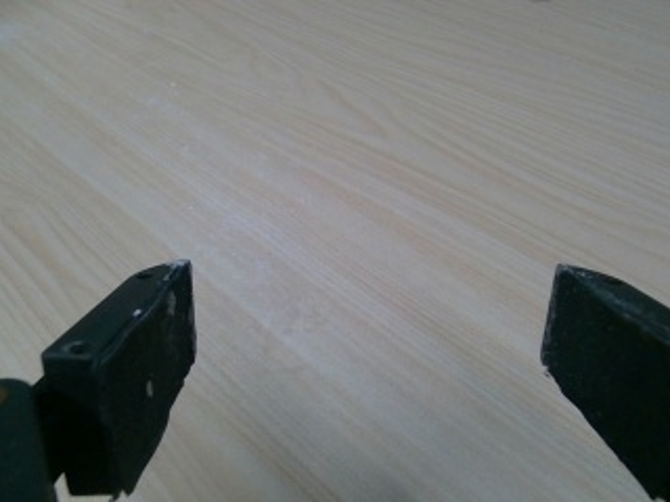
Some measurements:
I need the depth offset of the spot at pixel 183,32 relative to the spot at pixel 55,289, please.
1. 14 cm
2. 24 cm
3. 8 cm
1.

How far away from the viewer does the spot at pixel 428,300 sit?
1. 4 cm
2. 8 cm
3. 40 cm
4. 18 cm
4.

In this photo, does the spot at pixel 444,321 lie less than 30 cm from the point the shot was taken from?
1. No
2. Yes
2.

In this picture, how far from the camera is the spot at pixel 375,356?
1. 17 cm
2. 8 cm
1.

How much distance separates the camera from the spot at pixel 438,197?
1. 44 cm
2. 22 cm
3. 11 cm
4. 6 cm
2.

Calculate the distance from the spot at pixel 375,356 to the spot at pixel 151,233.
1. 7 cm
2. 11 cm
2.

At what distance from the camera does the spot at pixel 151,233 appear?
1. 5 cm
2. 10 cm
3. 20 cm
3.

